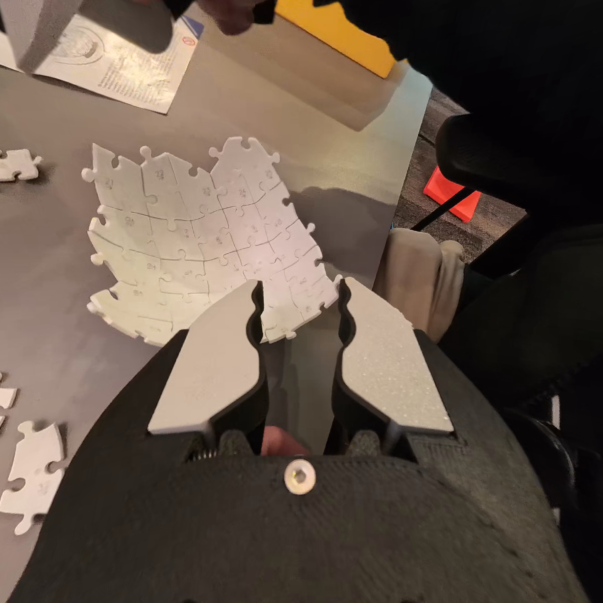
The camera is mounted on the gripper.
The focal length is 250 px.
Q1. From the camera, how far is the point at column 476, row 473?
a. 9 centimetres
b. 5 centimetres
A1. b

Q2. Which is further off, the point at column 554, row 108 or the point at column 425, row 158?
a. the point at column 554, row 108
b. the point at column 425, row 158
A2. b

Q3. I want to know how far the point at column 367, row 361 is from the point at column 170, row 345.
a. 6 centimetres
b. 4 centimetres
A3. a

Q4. which one is more distant the point at column 90, row 105 or the point at column 367, row 361
a. the point at column 90, row 105
b. the point at column 367, row 361
A4. a

Q5. Depth reading at the point at column 390, row 105?
a. 44 centimetres
b. 22 centimetres
c. 31 centimetres
A5. c

